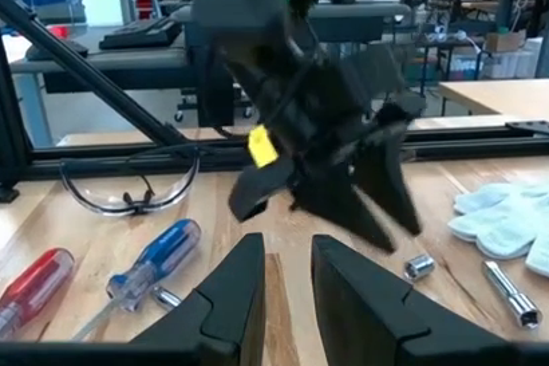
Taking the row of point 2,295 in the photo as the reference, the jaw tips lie above it.
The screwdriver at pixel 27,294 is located 0.28 m from the end effector's fingertips.
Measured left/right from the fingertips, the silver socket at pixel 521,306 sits 0.18 m right.
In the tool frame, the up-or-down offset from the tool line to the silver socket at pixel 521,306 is 0.14 m down.
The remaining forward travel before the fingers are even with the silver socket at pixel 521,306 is 0.16 m.
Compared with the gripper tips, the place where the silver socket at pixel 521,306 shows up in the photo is lower.
